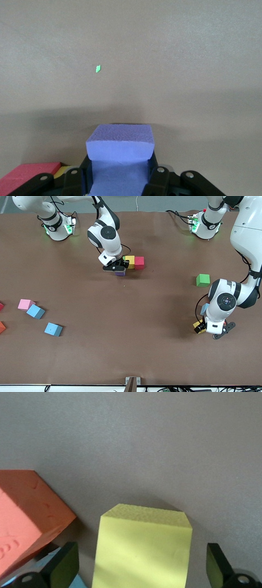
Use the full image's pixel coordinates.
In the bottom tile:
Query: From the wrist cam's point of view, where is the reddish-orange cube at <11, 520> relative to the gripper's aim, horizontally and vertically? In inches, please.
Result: left: 3, up: 1
